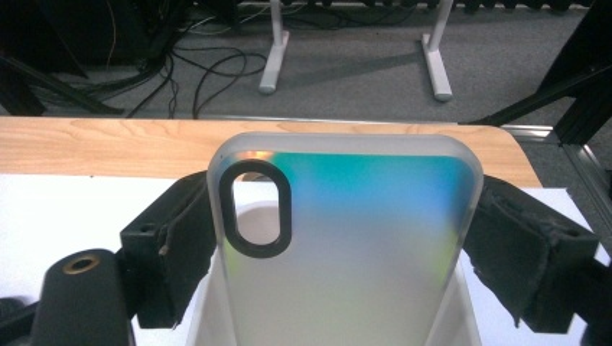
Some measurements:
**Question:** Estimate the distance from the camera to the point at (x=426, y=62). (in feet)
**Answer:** 5

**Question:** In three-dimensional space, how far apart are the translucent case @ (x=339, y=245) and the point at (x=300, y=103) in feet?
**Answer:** 4

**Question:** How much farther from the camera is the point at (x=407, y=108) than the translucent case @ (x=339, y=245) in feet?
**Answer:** 4

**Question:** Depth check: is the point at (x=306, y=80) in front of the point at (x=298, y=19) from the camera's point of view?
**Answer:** yes

